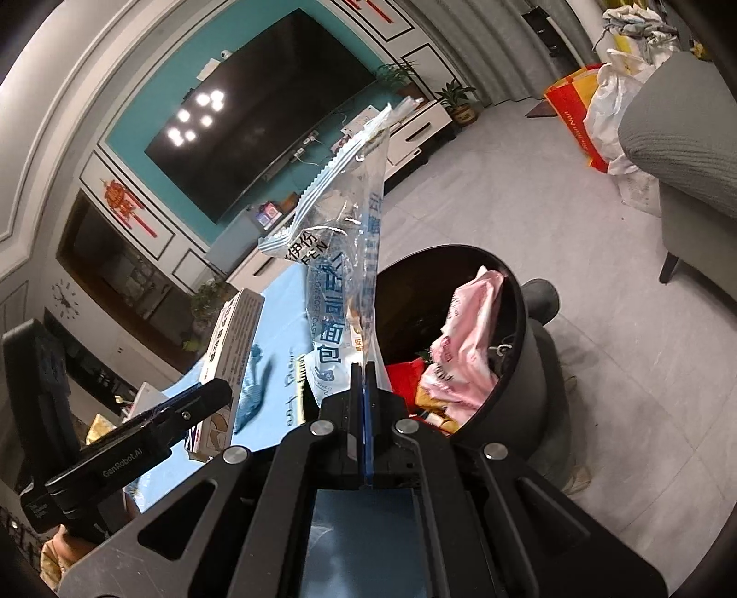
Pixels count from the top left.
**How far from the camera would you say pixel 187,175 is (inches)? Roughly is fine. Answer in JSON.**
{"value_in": 67}

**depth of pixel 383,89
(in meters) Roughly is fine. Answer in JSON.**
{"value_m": 1.77}

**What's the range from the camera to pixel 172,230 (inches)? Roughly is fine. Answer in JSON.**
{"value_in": 75}

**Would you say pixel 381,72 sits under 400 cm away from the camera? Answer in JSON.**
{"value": true}

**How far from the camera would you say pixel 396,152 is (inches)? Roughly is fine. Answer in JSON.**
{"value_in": 70}

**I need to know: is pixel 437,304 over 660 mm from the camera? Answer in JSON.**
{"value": false}

